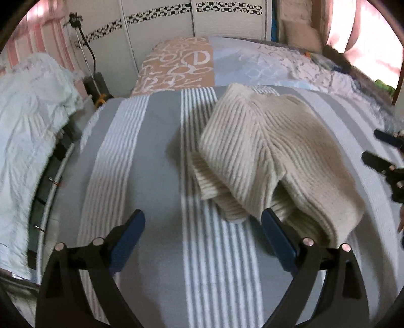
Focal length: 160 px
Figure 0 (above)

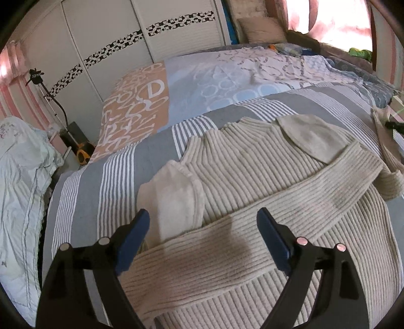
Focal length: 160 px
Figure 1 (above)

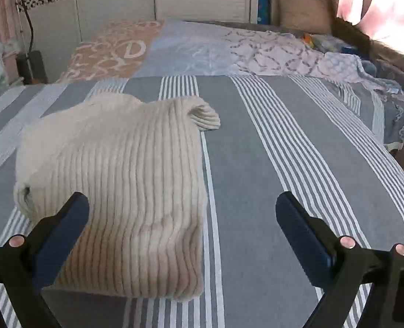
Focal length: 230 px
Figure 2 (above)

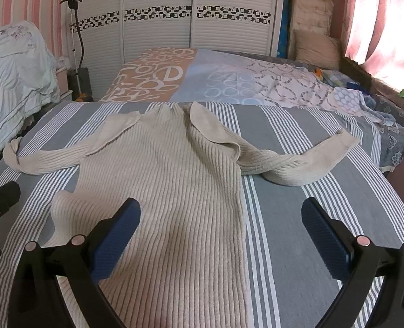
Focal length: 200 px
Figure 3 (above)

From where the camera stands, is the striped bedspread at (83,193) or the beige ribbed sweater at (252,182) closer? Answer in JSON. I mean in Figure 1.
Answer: {"estimate": "beige ribbed sweater"}
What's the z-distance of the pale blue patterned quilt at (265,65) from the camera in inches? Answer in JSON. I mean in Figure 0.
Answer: {"estimate_in": 30.8}
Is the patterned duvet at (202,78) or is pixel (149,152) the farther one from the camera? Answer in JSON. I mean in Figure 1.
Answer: {"estimate": "patterned duvet at (202,78)"}
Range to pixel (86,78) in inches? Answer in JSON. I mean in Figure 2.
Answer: {"estimate_in": 41.0}
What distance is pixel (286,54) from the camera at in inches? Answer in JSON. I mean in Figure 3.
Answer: {"estimate_in": 83.4}
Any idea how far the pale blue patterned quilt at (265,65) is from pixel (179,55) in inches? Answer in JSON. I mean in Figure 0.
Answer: {"estimate_in": 25.7}
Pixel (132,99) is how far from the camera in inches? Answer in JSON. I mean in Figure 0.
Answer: {"estimate_in": 15.0}
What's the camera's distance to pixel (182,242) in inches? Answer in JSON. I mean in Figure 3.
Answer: {"estimate_in": 9.4}
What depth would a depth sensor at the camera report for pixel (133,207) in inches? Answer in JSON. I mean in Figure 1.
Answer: {"estimate_in": 8.7}
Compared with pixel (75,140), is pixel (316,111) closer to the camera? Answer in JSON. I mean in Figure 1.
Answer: {"estimate": true}
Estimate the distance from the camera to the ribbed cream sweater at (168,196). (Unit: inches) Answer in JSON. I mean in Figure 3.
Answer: {"estimate_in": 11.8}
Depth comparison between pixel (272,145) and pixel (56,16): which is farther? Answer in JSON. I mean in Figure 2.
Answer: {"estimate": "pixel (56,16)"}
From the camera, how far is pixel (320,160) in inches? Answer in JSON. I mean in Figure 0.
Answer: {"estimate_in": 5.4}
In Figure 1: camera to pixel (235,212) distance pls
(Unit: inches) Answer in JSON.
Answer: {"estimate_in": 6.3}
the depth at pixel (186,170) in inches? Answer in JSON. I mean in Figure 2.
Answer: {"estimate_in": 8.1}
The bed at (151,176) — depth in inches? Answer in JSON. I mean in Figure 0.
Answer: {"estimate_in": 9.1}
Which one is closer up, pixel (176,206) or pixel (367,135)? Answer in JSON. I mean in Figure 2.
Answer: {"estimate": "pixel (176,206)"}
